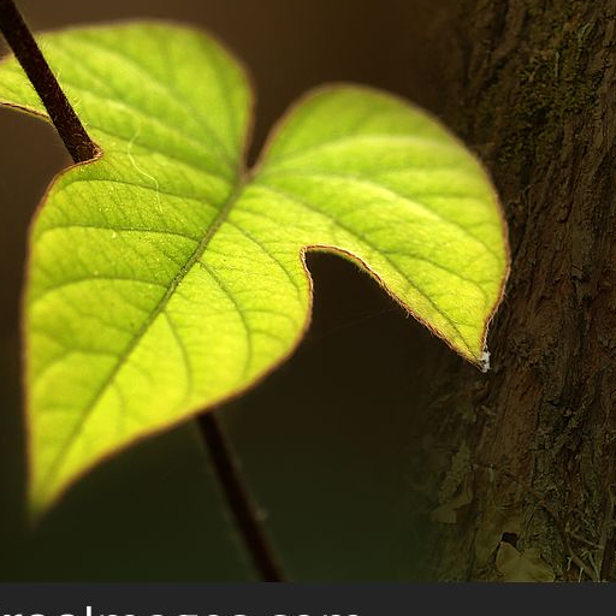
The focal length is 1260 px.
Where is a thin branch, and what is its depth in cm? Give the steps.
Location: (240, 498)
Endpoints: (205, 413), (273, 580)
Apparent size = √((273 − 205)² + (580 − 413)²) = 180 px
Actual size ≈ 2.6 cm
Depth = focal length × actual size / apparent size = 1260 × 2.6 / 180 = 18.2 cm
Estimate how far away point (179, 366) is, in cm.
13.5
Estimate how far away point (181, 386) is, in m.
0.133
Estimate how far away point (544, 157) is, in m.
0.180
